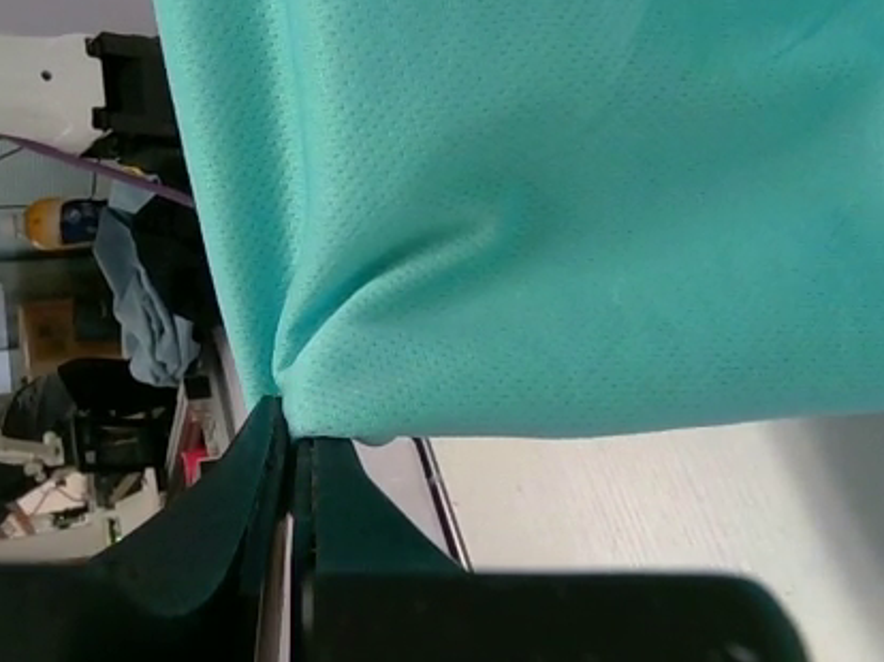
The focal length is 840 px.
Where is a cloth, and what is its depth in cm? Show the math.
Location: (159, 344)
Endpoints: (119, 213), (172, 384)
Size in pixels = sqrt((172 - 119)**2 + (384 - 213)**2) = 179 px
Physical size ~ 21.3 cm
Depth = focal length * physical size / size in pixels = 840 * 21.3 / 179 = 100.0 cm
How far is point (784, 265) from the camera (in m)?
0.136
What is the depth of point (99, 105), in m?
0.533
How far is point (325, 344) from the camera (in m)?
0.127
